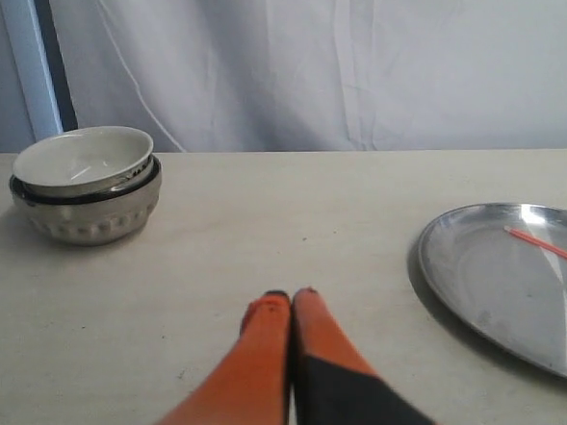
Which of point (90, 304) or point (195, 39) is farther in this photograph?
point (195, 39)

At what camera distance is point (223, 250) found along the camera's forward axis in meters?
0.473

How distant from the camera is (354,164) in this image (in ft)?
2.181

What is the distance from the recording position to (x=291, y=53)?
68.0 centimetres

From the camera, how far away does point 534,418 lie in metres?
0.315

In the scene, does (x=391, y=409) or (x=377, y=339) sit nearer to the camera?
(x=391, y=409)

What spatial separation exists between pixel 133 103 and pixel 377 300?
1.610ft

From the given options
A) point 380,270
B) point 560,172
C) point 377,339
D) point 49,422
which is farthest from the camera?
point 560,172

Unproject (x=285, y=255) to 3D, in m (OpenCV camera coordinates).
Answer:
(0.002, 0.042, 0.469)

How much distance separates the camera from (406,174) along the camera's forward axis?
0.640 metres

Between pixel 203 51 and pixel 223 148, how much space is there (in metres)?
0.152

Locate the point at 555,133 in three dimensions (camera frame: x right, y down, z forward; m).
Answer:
(0.435, -0.127, 0.760)

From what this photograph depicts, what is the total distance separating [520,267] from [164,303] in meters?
0.331

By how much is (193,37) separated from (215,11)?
48 mm

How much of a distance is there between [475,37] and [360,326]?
503 mm

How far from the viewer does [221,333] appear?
1.235 ft

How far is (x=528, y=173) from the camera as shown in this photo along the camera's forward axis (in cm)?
64.8

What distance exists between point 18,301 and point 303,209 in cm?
29.6

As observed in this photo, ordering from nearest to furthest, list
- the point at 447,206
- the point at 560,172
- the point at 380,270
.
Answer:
the point at 380,270, the point at 447,206, the point at 560,172

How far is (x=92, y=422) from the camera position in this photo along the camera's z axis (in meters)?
0.309

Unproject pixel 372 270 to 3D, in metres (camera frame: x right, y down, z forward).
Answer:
(0.084, 0.055, 0.449)

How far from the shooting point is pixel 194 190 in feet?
1.921

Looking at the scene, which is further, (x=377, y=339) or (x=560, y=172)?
(x=560, y=172)
